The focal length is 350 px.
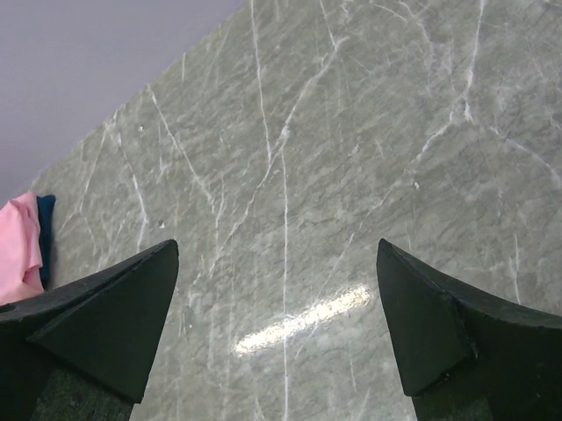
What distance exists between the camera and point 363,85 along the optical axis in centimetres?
42.4

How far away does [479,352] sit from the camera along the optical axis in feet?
0.23

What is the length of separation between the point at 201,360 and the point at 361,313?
21.5 cm

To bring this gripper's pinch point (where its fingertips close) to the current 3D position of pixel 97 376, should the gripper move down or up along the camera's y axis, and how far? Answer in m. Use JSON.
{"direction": "down", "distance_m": 0.025}

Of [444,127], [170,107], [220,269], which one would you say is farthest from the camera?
[170,107]

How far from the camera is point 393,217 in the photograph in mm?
366

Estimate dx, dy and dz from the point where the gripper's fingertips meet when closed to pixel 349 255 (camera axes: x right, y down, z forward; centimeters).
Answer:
(7.3, 3.3, 22.8)

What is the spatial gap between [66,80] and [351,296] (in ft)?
1.93

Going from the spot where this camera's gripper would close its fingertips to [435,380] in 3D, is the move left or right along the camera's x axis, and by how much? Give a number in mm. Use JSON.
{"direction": "right", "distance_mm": 44}

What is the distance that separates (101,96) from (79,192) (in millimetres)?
185

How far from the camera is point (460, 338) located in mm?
77

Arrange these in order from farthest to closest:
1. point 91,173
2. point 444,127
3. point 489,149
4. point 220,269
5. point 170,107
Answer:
1. point 91,173
2. point 170,107
3. point 220,269
4. point 444,127
5. point 489,149

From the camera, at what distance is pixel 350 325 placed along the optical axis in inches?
14.09

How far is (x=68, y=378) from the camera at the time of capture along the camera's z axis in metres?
0.08

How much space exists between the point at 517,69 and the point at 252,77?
33.6 cm

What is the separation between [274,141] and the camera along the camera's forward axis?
465 mm

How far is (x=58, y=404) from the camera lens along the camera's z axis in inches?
2.99

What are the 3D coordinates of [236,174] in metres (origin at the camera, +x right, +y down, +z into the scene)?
(-0.071, -0.047, 0.481)

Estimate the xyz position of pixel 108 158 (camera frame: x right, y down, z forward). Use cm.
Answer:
(-33.1, -9.3, 63.3)

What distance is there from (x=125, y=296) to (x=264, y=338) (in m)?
0.32

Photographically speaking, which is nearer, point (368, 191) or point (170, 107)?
point (368, 191)

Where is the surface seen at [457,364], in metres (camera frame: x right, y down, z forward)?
(0.039, 0.036, 0.079)

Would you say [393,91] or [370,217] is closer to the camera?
[370,217]

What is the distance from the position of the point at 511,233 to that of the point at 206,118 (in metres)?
0.43

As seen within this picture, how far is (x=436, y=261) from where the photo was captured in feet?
1.10

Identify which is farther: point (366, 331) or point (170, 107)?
point (170, 107)

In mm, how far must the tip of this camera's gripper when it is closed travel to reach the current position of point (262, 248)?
284
